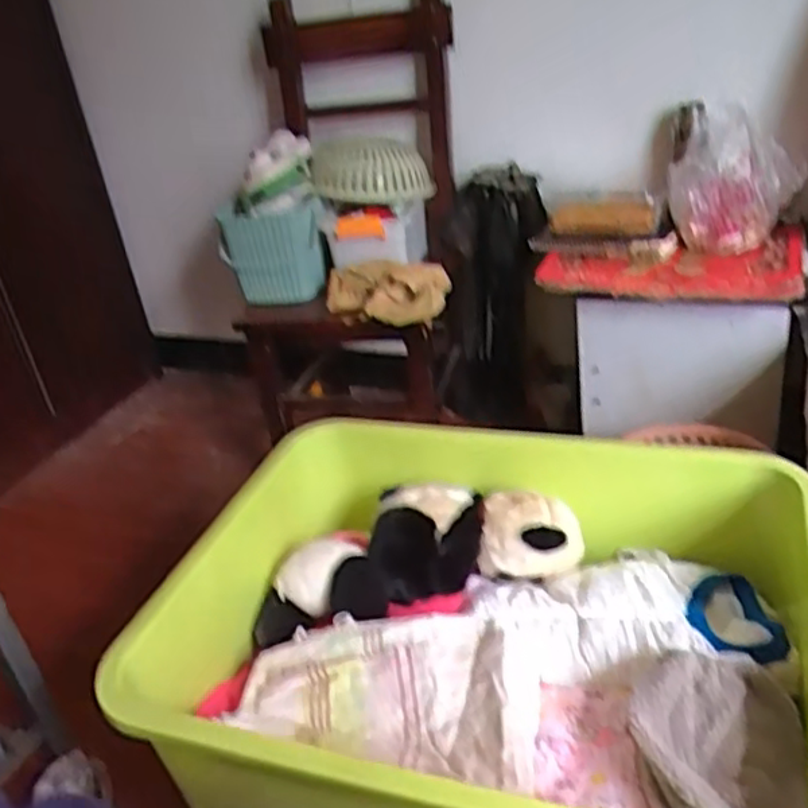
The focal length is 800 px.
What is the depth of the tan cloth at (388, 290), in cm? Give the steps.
Endpoints: (327, 286), (451, 291)
Real size ≈ 19.5 cm
Size in pixels = √((451 − 327)² + (291 − 286)²) = 124 px
Distance from the camera = focal length × real size / size in pixels = 800 × 19.5 / 124 = 125.8 cm
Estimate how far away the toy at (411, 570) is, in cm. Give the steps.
Endpoints: (256, 616), (581, 531)
Real size ≈ 40.2 cm
Size in pixels = √((581 − 256)² + (616 − 531)²) = 336 px
Distance from the camera = focal length × real size / size in pixels = 800 × 40.2 / 336 = 95.7 cm
